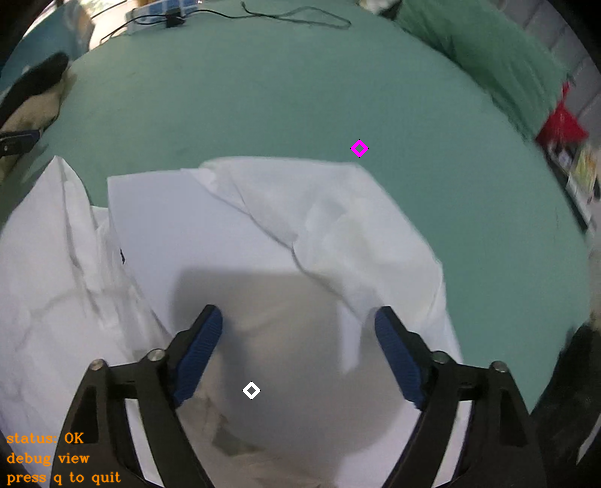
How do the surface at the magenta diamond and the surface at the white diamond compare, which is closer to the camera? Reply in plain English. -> The surface at the white diamond, I think.
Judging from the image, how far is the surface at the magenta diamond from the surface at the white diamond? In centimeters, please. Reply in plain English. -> They're about 18 cm apart.
